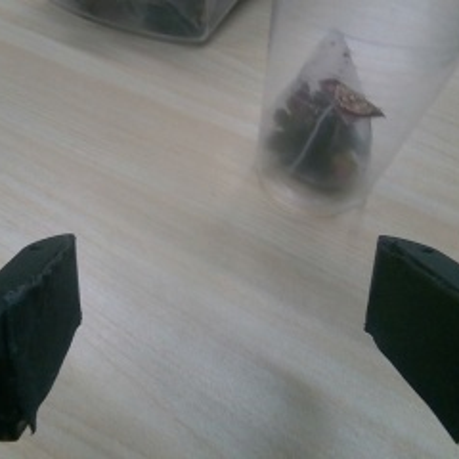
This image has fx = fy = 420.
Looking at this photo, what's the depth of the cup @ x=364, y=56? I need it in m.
approx. 0.118m
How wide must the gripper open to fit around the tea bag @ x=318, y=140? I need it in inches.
approx. 1.4in
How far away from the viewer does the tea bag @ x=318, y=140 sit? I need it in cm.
approx. 14.8cm
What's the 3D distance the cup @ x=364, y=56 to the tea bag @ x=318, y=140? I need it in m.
approx. 0.035m
